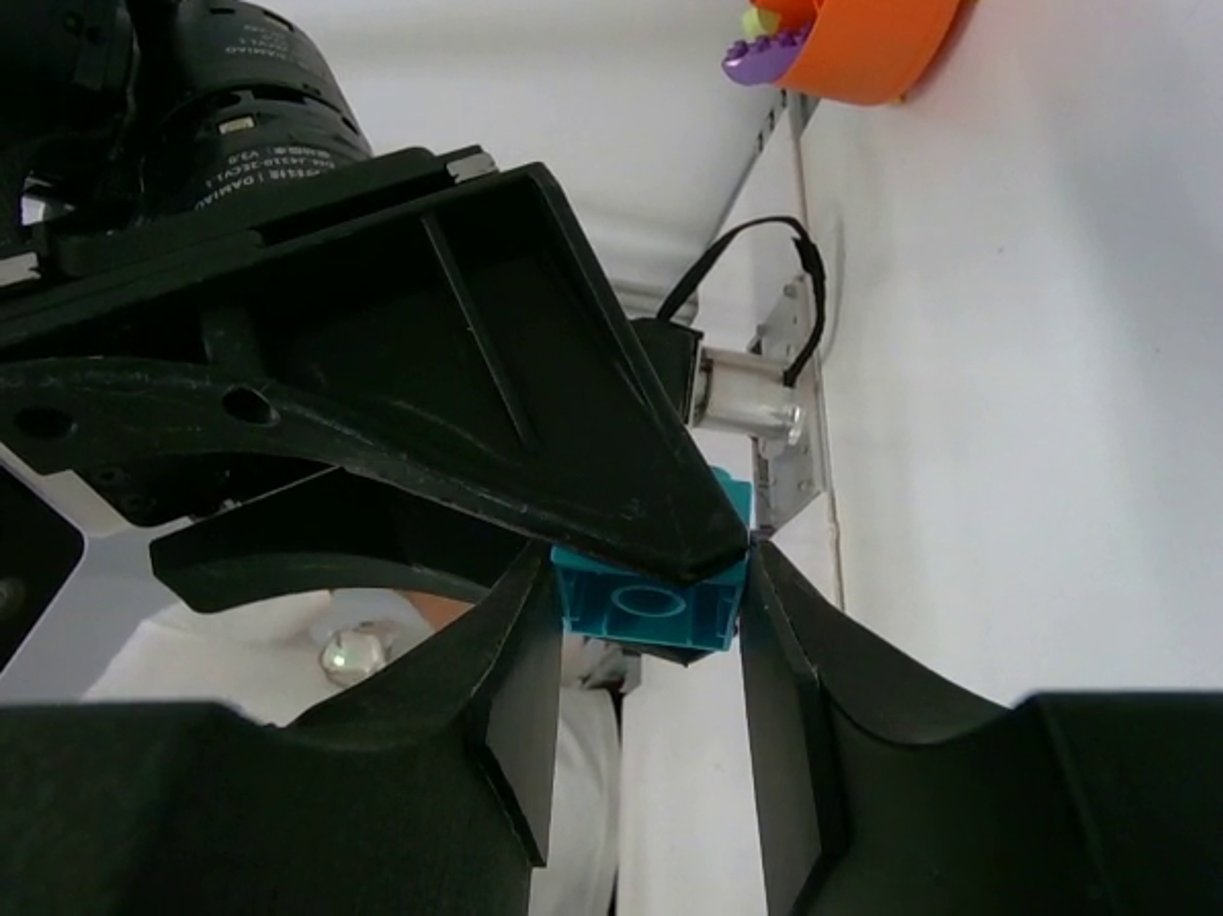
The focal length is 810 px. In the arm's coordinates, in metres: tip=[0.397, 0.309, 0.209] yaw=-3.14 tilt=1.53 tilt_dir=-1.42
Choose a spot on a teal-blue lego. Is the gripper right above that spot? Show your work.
Teal-blue lego: at (611, 603)
Where the gripper would land: right of the image
Error right in the image ≈ 0.000 m
Error up in the image ≈ -0.010 m
Image right, in the arm's axes = (cos(yaw), sin(yaw)) = (cos(-3.14), sin(-3.14)) = (-1.000, -0.002)
Image up, in the arm's axes = (-sin(yaw), cos(yaw)) = (0.002, -1.000)
Move = error right × image right + error up × image up = 0.000 × (-1.000, -0.002) + (-0.010) × (0.002, -1.000) = (0.000, 0.010) m
Goal = tip + move = (0.397, 0.309) + (0.000, 0.010) = (0.397, 0.319) m
Distance to move = √(0.000² + 0.010²) = 0.010 m
Lined up (within 0.02 m)? 0.010 < 0.02, so yes
